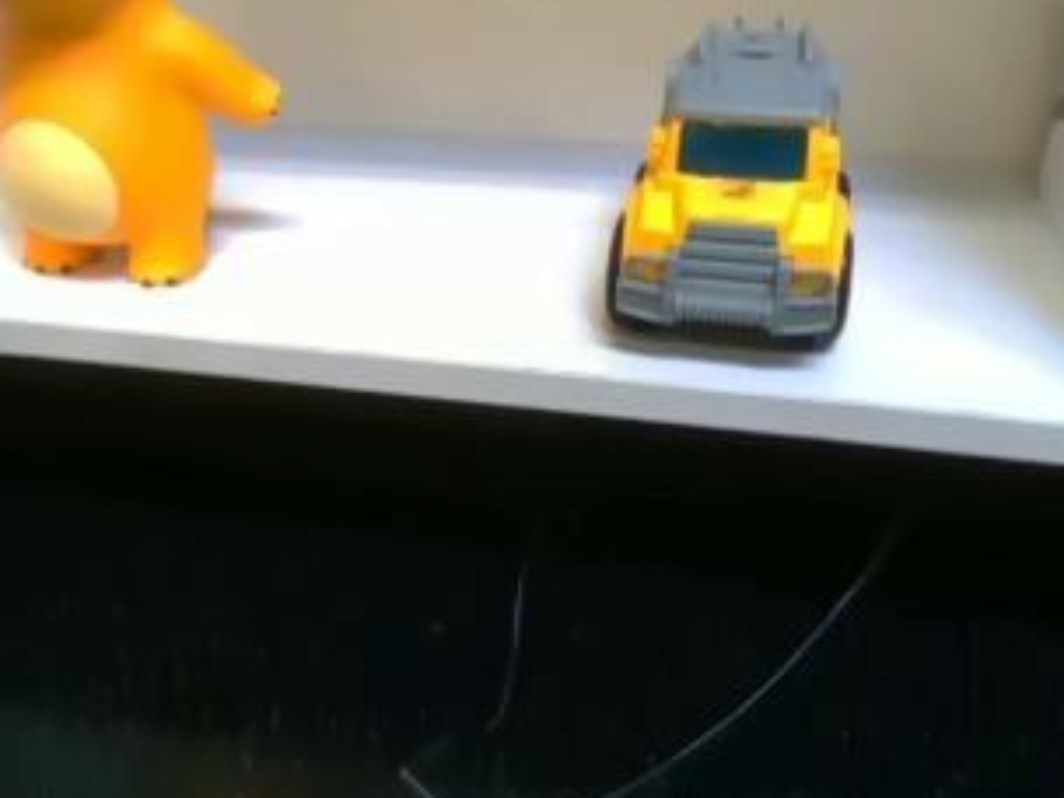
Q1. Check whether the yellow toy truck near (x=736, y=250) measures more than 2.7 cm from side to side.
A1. Yes.

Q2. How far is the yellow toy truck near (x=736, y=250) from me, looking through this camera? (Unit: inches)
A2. 11.0 in.

